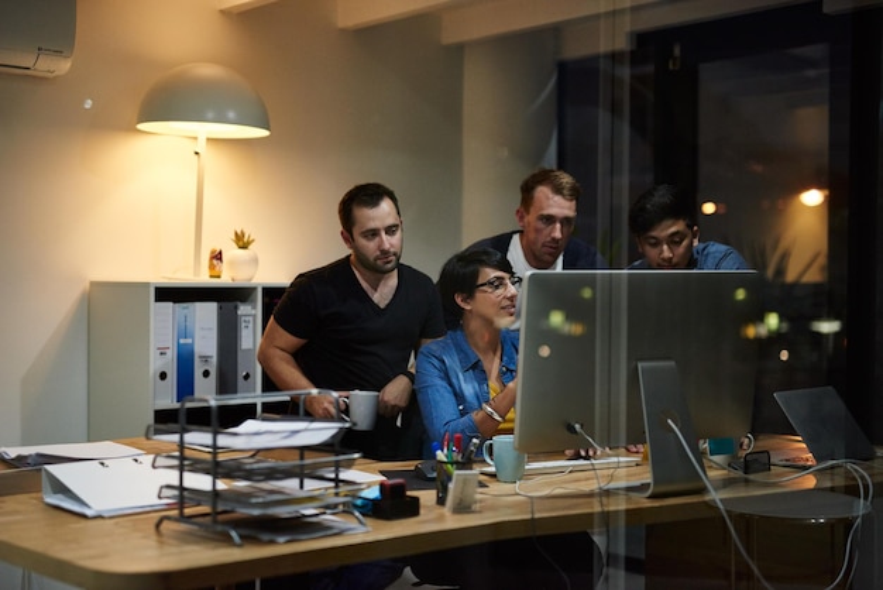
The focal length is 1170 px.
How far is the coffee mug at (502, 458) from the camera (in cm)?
236.3
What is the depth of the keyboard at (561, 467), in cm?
237.1
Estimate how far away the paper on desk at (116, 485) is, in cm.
209.8
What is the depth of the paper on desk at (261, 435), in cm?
182.1
